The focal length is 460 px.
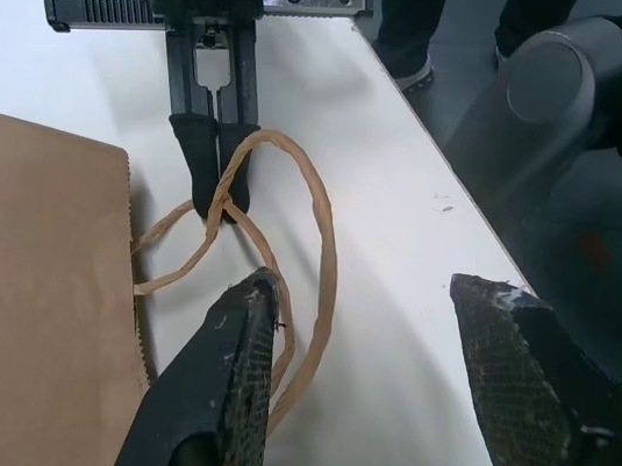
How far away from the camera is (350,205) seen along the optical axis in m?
0.190

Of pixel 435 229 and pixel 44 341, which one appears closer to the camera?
pixel 44 341

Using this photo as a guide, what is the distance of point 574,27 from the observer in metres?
0.329

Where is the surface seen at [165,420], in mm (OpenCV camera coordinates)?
(-19, 25, 61)

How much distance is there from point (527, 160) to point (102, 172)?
0.298 meters

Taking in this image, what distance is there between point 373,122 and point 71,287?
0.137m

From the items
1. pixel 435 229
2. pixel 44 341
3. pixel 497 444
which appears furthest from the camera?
pixel 435 229

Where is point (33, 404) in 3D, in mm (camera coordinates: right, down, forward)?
(-76, 47, 126)

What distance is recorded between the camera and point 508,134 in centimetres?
34.9

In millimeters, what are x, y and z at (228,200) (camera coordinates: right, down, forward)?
(-32, -13, 184)

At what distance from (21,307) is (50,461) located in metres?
0.044

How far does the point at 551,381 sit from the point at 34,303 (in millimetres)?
139

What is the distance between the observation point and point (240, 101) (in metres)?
0.171

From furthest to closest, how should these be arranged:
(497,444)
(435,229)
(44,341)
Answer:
(435,229), (44,341), (497,444)

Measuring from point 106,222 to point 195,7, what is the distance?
0.081 m

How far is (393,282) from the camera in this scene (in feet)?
0.568

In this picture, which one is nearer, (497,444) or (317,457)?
(497,444)

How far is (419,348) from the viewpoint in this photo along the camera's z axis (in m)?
0.161

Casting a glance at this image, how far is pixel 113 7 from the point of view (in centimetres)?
16.7

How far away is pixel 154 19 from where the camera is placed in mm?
168

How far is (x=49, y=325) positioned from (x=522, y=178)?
33.3 centimetres

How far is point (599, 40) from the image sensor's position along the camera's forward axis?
317 millimetres

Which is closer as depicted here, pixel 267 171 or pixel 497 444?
pixel 497 444
